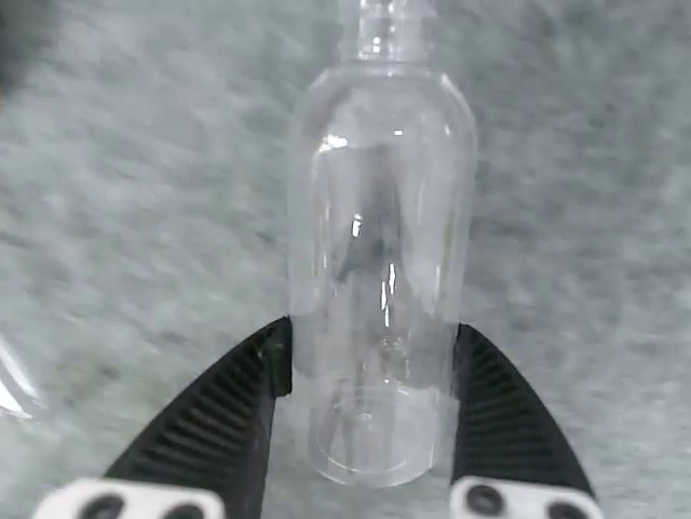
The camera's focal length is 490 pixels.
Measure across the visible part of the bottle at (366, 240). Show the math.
Physical size: about 4.8 cm
Endpoints: (291, 234), (465, 249)
Apparent size = sqrt((465 - 291)^2 + (249 - 234)^2) = 175 px
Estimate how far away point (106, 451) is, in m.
0.165
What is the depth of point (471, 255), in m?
0.140
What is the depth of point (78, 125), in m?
0.128
